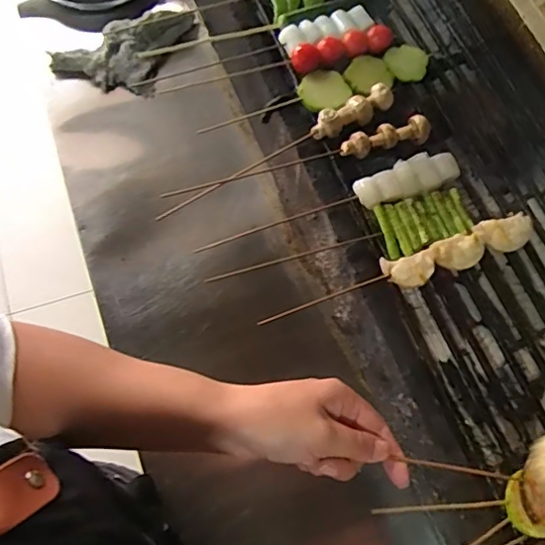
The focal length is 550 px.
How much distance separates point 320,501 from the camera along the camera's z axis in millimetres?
529

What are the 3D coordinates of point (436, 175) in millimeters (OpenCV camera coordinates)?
(142, -84, 479)

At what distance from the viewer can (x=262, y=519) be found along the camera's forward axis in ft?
1.72

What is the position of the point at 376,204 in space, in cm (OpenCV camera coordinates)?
(8.8, -5.8, 47.1)

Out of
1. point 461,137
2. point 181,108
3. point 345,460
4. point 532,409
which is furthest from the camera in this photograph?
point 181,108

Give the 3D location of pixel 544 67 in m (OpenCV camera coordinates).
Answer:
(0.272, -0.205, 0.552)

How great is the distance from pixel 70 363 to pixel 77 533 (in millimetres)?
145

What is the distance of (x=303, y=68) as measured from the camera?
52.7 centimetres

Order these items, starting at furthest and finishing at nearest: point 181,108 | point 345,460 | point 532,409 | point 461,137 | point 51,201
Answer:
point 51,201 > point 181,108 > point 461,137 > point 532,409 > point 345,460

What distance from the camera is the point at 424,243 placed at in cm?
46.2

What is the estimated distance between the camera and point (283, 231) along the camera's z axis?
2.079 feet

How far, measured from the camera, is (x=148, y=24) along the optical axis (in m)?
0.68

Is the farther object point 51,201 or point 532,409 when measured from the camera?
point 51,201

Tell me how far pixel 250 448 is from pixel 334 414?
60mm

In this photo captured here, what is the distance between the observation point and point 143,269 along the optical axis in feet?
1.99

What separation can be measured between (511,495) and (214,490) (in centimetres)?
27.3

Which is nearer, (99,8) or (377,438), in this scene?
(377,438)

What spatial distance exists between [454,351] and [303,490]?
204mm

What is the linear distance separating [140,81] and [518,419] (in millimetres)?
581

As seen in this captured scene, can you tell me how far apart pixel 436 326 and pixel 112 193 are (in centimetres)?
38.6

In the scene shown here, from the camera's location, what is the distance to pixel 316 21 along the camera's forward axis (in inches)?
21.02

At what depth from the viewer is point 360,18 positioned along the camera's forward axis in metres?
0.55

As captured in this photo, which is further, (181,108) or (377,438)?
(181,108)
